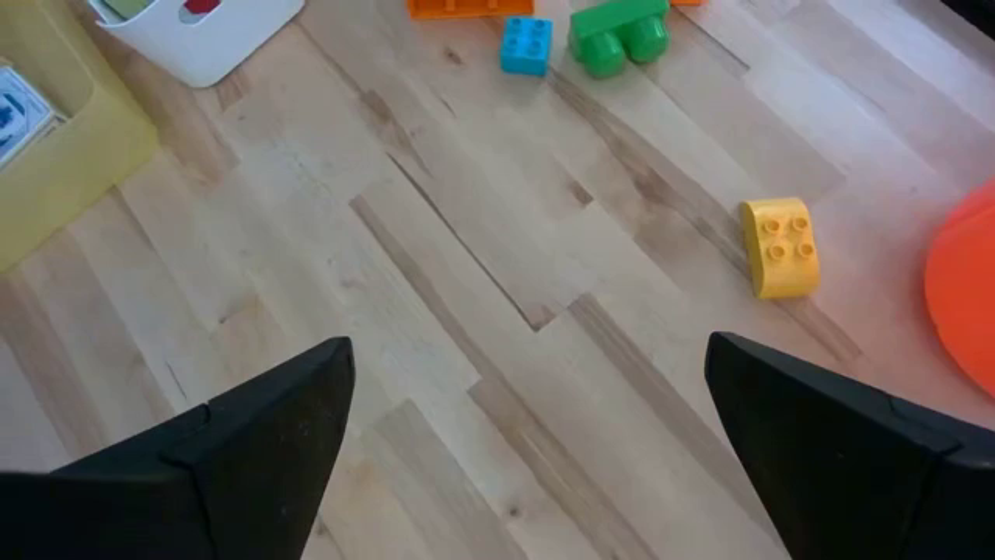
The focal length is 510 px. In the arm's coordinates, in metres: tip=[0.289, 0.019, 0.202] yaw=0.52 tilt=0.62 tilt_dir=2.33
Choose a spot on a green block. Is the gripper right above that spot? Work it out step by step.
Green block: pixel (616, 30)
Going straight down, the gripper lands at: (570, 385)
Error right in the image: about 0.040 m
Error up in the image: about 0.231 m
Image right, in the arm's axes = (cos(yaw), sin(yaw)) = (cos(0.52), sin(0.52)) = (0.868, 0.497)
Image up, in the arm's axes = (-sin(yaw), cos(yaw)) = (-0.497, 0.868)
Move = error right * image right + error up * image up = 0.040 * (0.868, 0.497) + 0.231 * (-0.497, 0.868) = (-0.080, 0.220) m
Goal = tip + move = (0.289, 0.019) + (-0.080, 0.220) = (0.209, 0.239) m
Distance to move = sqrt((-0.080)^2 + 0.220^2) = 0.234 m
Lined up (within 0.02 m)? 0.234 >= 0.02, so no
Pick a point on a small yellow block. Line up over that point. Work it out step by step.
Small yellow block: pixel (779, 238)
Going straight down, the gripper lands at: (570, 385)
Error right in the image: about 0.127 m
Error up in the image: about 0.084 m
Image right, in the arm's axes = (cos(yaw), sin(yaw)) = (cos(0.52), sin(0.52)) = (0.868, 0.497)
Image up, in the arm's axes = (-sin(yaw), cos(yaw)) = (-0.497, 0.868)
Move = error right * image right + error up * image up = 0.127 * (0.868, 0.497) + 0.084 * (-0.497, 0.868) = (0.068, 0.136) m
Goal = tip + move = (0.289, 0.019) + (0.068, 0.136) = (0.357, 0.155) m
Distance to move = sqrt(0.068^2 + 0.136^2) = 0.152 m
Lined up to begin with (within 0.02 m)? 0.152 >= 0.02, so no
